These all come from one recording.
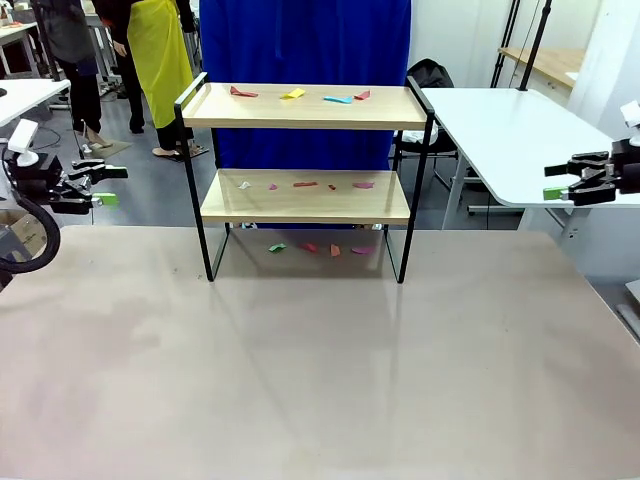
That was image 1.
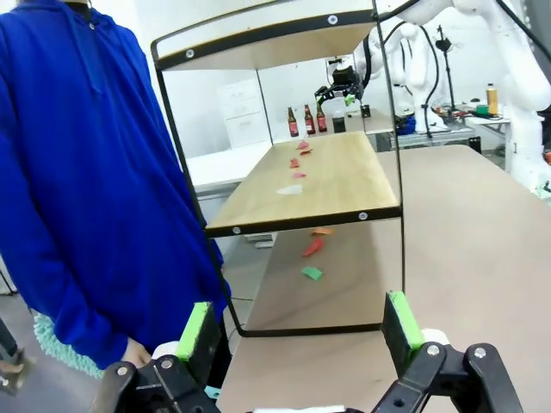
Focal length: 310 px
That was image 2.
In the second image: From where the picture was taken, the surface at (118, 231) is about 0.462 m away.
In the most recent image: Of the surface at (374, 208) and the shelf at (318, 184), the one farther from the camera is the shelf at (318, 184).
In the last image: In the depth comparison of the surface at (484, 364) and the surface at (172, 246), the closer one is the surface at (484, 364).
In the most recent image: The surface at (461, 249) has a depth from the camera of 0.445 m.
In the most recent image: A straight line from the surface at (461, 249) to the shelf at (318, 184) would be 0.274 m long.
